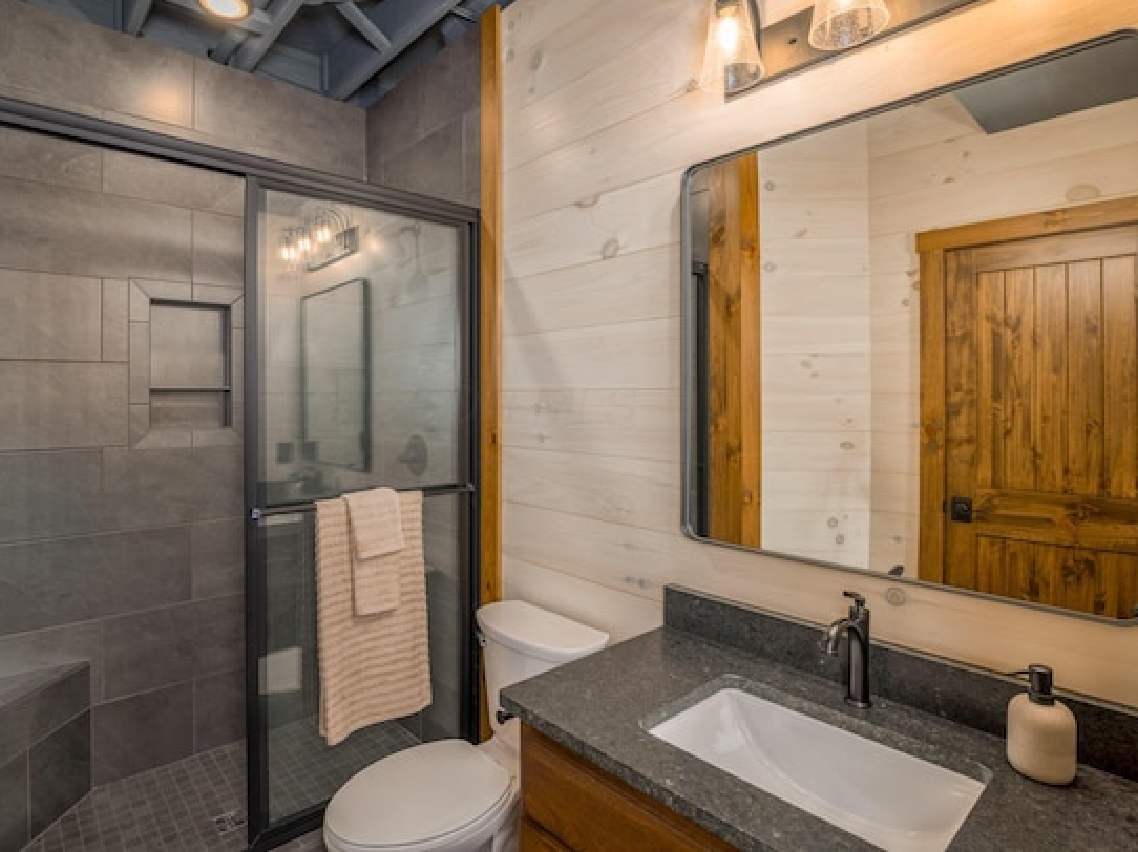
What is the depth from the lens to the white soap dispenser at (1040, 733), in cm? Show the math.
Edges: (1041, 664), (1040, 782)
Actual size across the view ~ 16.6 cm
Apparent size = sqrt((1041 - 1040)**2 + (782 - 664)**2) = 118 px
Focal length ~ 620 px
Depth = focal length * actual size / apparent size = 620 * 16.6 / 118 = 87.2 cm
